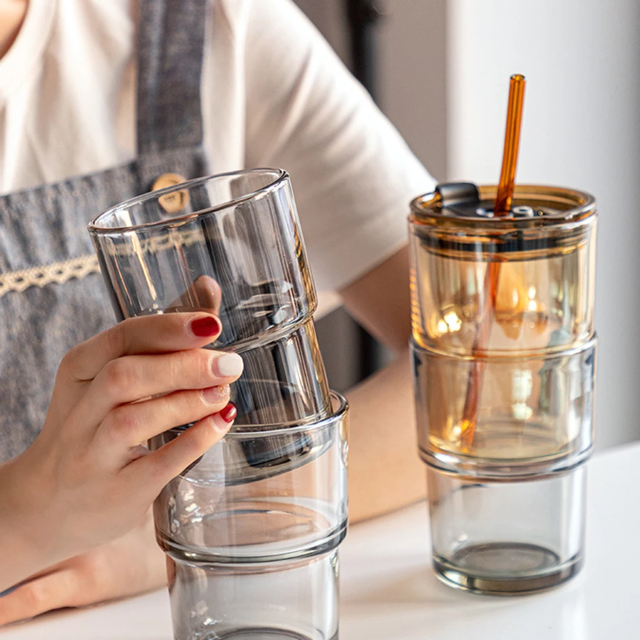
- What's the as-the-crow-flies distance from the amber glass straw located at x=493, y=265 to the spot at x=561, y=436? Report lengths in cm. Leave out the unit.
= 8.5
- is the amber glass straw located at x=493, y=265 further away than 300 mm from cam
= yes
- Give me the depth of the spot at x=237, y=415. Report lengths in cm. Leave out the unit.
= 52.8
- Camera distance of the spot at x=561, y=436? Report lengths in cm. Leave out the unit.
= 60.8
